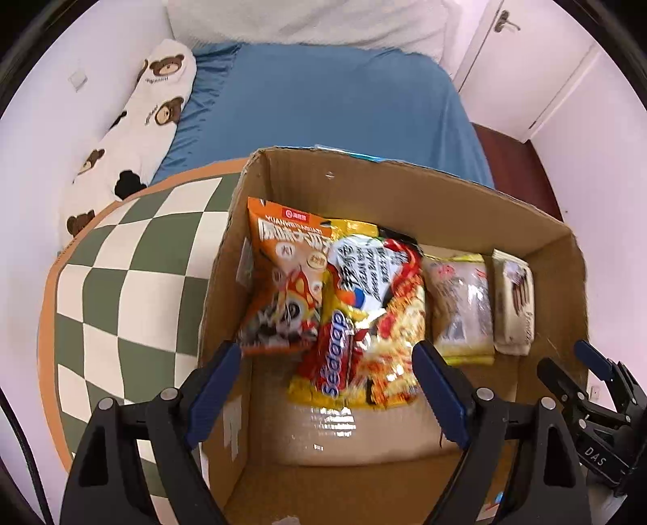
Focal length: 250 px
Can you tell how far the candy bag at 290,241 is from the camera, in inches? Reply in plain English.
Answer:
The candy bag at 290,241 is at a depth of 6.4 in.
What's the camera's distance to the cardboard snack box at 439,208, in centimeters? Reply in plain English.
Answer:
In camera coordinates, the cardboard snack box at 439,208 has a depth of 18.8 cm.
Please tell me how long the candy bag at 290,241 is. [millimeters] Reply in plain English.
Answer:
The actual length of the candy bag at 290,241 is close to 105 mm.
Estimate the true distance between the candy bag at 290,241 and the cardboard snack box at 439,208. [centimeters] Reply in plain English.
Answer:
Taking depth into account, the candy bag at 290,241 and the cardboard snack box at 439,208 are 12.6 cm apart.
